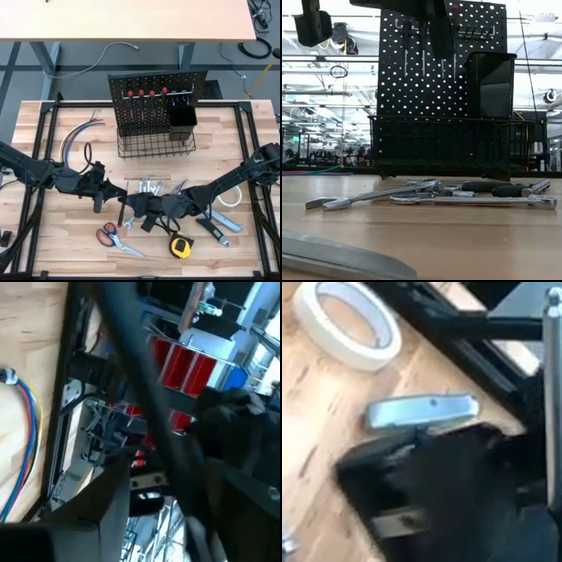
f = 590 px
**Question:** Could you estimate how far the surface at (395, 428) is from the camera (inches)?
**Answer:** Depth: 19.7 inches.

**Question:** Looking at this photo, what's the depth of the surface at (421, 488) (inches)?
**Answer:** I'd say 6.5 inches.

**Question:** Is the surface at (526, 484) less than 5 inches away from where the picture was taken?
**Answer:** no

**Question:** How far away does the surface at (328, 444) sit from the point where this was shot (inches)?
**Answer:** The surface at (328, 444) sits about 17.6 inches away.

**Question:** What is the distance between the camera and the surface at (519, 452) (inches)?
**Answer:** The camera is 6.9 inches from the surface at (519, 452).

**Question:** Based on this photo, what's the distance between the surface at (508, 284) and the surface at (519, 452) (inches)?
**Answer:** The distance is about 39.9 inches.

